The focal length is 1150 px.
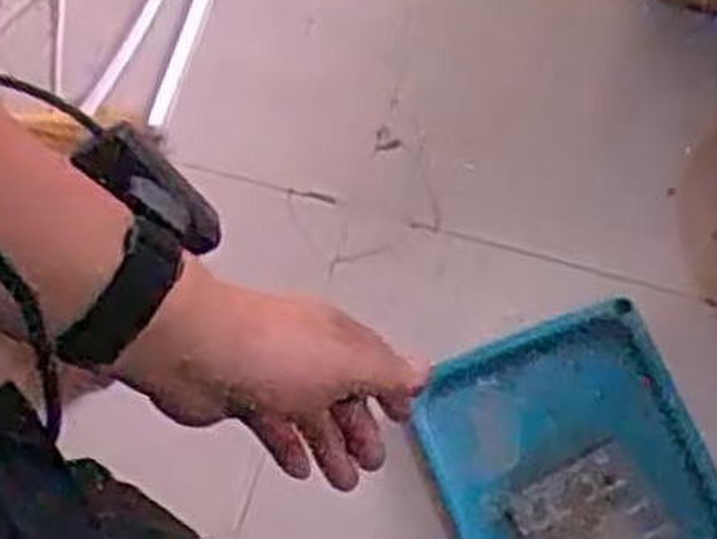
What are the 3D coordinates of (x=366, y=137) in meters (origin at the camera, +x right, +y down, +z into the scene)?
(0.011, -0.167, 1.477)

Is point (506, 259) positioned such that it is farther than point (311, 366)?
Yes

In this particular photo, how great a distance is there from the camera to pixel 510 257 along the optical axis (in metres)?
1.398

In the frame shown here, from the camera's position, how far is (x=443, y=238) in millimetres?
1422

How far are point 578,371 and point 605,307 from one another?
0.313ft

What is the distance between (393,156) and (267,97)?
0.215 m

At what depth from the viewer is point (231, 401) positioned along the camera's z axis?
0.525 meters

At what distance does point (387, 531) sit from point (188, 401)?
0.748 metres

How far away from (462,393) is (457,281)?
187 mm

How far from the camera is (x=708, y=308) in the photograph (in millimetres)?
1291

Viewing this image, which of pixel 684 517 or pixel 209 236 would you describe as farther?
pixel 684 517

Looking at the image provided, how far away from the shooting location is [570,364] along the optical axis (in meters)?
1.269

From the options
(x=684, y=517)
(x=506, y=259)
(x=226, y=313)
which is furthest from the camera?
(x=506, y=259)

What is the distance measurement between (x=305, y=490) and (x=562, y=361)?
318mm

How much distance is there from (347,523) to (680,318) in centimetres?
45.6

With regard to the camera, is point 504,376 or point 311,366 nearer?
point 311,366

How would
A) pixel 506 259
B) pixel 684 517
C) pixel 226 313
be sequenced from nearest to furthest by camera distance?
pixel 226 313 → pixel 684 517 → pixel 506 259

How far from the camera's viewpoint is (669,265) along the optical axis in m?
1.320

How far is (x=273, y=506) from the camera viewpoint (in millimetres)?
1233

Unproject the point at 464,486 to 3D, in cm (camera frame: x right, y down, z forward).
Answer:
(11.6, 23.9, 124.7)

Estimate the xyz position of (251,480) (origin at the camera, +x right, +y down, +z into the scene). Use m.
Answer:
(-0.115, 0.226, 1.234)

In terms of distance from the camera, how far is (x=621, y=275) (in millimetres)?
1356

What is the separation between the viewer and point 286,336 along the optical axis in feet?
1.723
